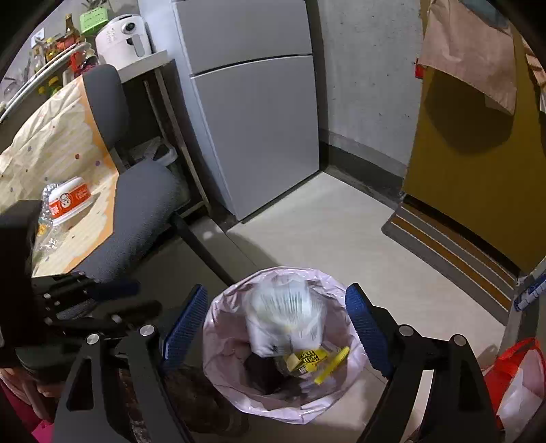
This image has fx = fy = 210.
1. Of point 128,199 and point 256,400, which sits deeper in the scene?
point 128,199
2. What's the distance from my viewpoint to point 330,350 in metres?
about 0.39 meters
3. Tell me the distance from the camera to point 394,275. In metres, please.
about 0.63 meters
4. From the camera, how far is point 147,123 in metres?
about 0.82 meters
